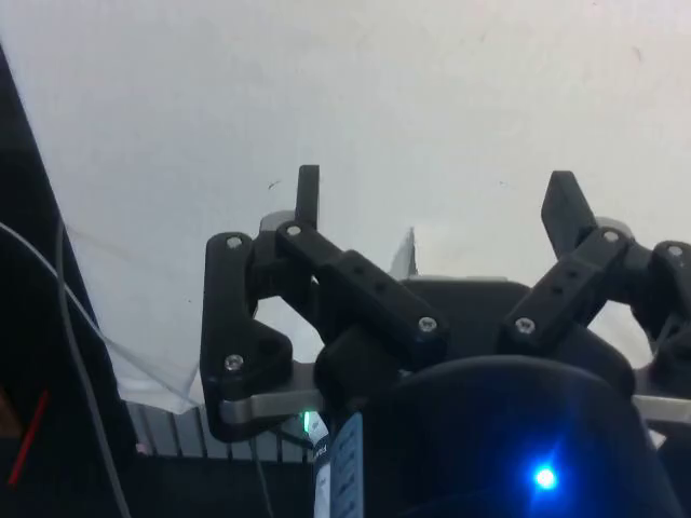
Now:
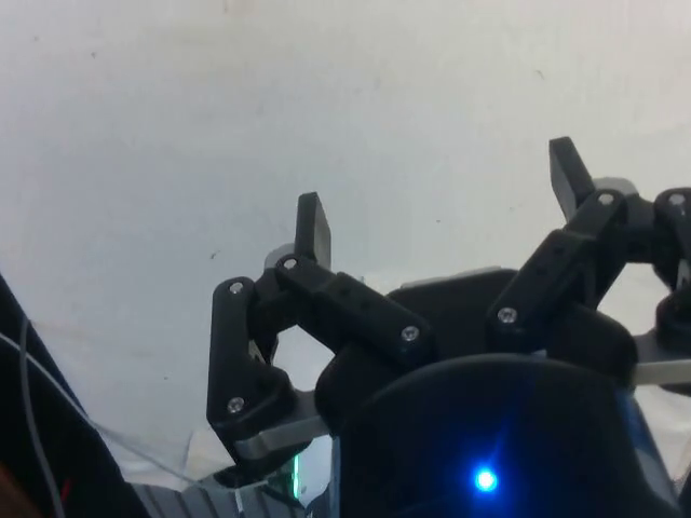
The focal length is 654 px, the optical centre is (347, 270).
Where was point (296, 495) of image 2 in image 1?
[307, 430]
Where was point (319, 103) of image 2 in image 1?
[420, 46]
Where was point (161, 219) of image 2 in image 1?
[229, 141]
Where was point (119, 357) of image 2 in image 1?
[148, 275]
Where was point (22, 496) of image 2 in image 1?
[4, 403]
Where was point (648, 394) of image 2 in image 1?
hidden
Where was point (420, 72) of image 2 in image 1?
[528, 31]
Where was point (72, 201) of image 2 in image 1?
[143, 109]
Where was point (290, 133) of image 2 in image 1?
[384, 72]
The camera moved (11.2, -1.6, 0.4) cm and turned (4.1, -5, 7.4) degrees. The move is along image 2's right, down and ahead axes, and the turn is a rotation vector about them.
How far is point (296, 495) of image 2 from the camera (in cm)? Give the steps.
In image 1: (307, 430)
Lens distortion: small
With the camera's turn undone = (307, 430) rotated by (-4.1, 5, -7.4) degrees = (388, 481)
Disparity in x = 388 - 296 = 92 px
Pixels from centre = 388 - 347 = 41 px
Depth = (focal length * move right - pixels from centre * move ahead) / disparity = (654 * 11.2 - 41 * 0.4) / 92 = (7324.8 - 16.4) / 92 = 7308.4 / 92 = 79.4 cm
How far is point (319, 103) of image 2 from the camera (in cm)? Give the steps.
In image 1: (420, 46)
Lens distortion: small
With the camera's turn undone = (420, 46) rotated by (-4.1, 5, -7.4) degrees = (450, 84)
Disparity in x = 450 - 319 = 131 px
Pixels from centre = 450 - 347 = 103 px
Depth = (focal length * move right - pixels from centre * move ahead) / disparity = (654 * 11.2 - 103 * 0.4) / 131 = (7324.8 - 41.2) / 131 = 7283.6 / 131 = 55.6 cm
